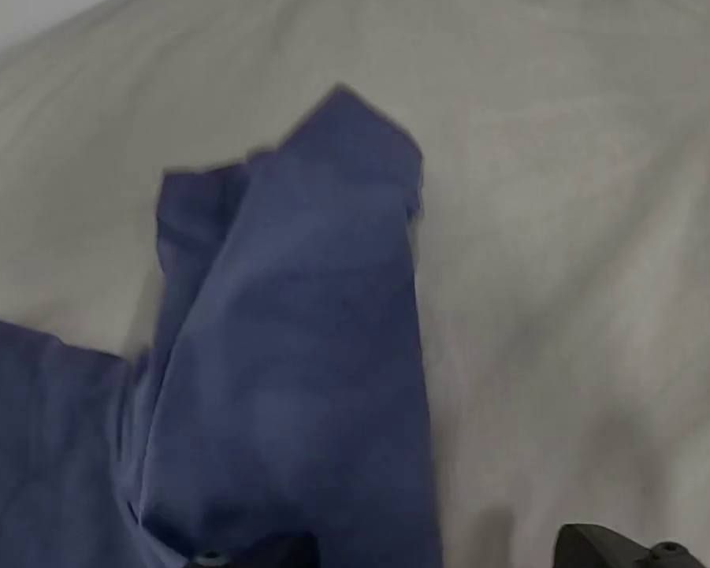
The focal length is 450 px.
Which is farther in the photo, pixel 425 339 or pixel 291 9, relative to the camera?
pixel 291 9

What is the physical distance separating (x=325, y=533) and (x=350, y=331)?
0.063 metres

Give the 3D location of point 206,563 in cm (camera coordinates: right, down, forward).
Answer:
(-3.5, 5.8, 8.2)

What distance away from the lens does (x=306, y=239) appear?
157mm

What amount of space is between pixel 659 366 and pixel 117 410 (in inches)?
7.39

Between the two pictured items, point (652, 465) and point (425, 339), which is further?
point (425, 339)

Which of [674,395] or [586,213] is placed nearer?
[674,395]

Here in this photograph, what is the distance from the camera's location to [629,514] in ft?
0.320

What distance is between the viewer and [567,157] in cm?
17.8

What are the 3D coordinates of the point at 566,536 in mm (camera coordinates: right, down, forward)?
(52, 65, 93)

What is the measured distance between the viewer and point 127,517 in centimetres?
13.2

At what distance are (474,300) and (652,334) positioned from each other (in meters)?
0.062

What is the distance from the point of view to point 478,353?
0.136m

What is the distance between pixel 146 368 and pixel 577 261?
0.160m

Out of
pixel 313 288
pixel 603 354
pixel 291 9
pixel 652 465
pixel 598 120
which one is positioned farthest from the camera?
pixel 291 9

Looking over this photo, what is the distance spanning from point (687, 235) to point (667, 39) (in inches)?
8.24

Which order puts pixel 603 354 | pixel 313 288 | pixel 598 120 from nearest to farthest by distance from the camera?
pixel 603 354, pixel 313 288, pixel 598 120

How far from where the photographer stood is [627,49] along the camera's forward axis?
0.232 metres

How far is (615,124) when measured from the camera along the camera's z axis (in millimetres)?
187

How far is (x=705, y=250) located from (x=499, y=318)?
0.091 meters

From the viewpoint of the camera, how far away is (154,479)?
0.411 ft

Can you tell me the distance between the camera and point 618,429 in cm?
11.1

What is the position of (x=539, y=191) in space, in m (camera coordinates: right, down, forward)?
(0.073, -0.039, 0.170)
